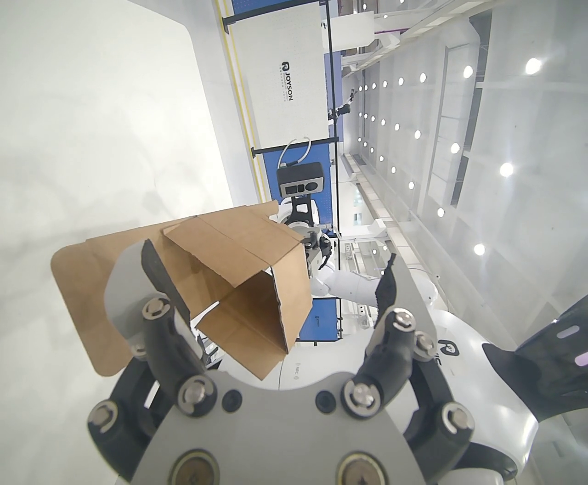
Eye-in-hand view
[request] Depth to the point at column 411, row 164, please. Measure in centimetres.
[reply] about 547 centimetres
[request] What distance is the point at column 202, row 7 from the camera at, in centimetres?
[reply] about 187 centimetres
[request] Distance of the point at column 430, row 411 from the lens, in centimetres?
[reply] about 6 centimetres
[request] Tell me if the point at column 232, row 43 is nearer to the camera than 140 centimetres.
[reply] no
